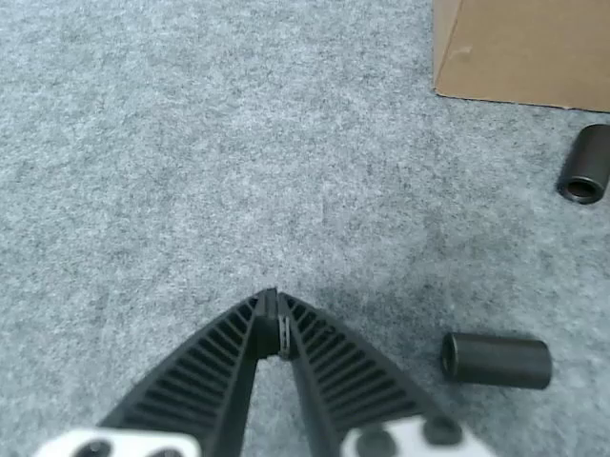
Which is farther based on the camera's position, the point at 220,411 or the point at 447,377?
the point at 447,377

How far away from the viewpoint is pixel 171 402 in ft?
0.279

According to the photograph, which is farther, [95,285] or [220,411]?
[95,285]

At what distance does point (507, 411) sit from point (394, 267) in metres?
0.068

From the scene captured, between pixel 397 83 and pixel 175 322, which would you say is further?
pixel 397 83

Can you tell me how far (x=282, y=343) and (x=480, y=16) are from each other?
162 mm

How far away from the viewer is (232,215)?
0.653ft

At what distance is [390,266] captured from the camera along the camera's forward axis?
7.32 inches

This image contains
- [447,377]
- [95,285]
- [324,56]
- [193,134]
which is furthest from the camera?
[324,56]

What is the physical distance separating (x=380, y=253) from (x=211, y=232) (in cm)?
7.7

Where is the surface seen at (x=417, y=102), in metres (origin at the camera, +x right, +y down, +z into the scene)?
(0.060, -0.066, 0.227)

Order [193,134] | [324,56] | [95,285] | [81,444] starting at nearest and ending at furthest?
1. [81,444]
2. [95,285]
3. [193,134]
4. [324,56]

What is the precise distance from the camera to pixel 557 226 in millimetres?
192

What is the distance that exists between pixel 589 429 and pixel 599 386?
0.056ft

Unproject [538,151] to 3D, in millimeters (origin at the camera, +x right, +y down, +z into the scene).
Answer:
(114, -37, 210)

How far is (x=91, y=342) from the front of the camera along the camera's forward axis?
175mm

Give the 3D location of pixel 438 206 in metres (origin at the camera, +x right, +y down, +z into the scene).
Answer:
(0.062, -0.010, 0.198)

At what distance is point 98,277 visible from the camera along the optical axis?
0.617ft

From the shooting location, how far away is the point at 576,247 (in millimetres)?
187

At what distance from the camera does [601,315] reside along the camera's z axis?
0.174 metres

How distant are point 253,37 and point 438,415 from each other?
9.23 inches

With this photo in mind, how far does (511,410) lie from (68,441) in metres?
0.148

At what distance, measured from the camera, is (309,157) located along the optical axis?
213 millimetres
